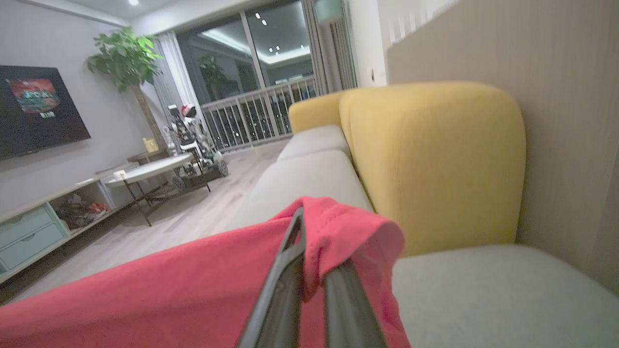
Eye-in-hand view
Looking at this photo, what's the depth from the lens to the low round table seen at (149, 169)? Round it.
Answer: 2.12 m, roughly.
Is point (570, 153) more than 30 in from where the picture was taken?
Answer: nope
